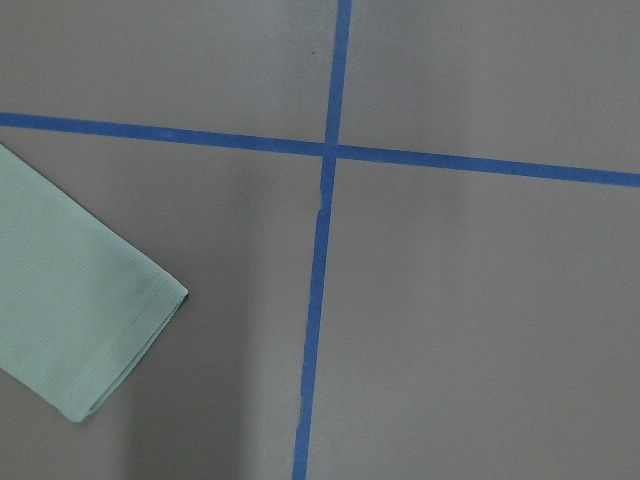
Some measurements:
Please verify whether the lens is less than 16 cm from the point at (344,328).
No
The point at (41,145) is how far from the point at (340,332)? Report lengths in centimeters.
The distance is about 25.9 cm.
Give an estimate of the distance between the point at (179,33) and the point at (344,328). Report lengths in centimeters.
Best guess: 25.0 cm.
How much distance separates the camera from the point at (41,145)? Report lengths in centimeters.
33.8 cm or so.
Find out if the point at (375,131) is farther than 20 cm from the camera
Yes
